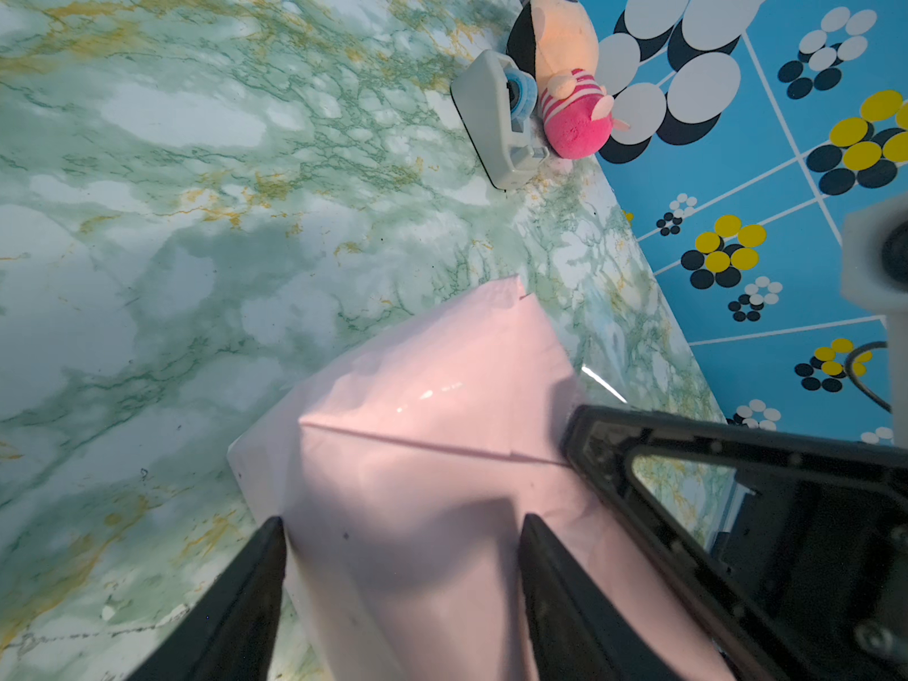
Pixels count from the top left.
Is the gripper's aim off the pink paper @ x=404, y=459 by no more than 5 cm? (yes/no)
Yes
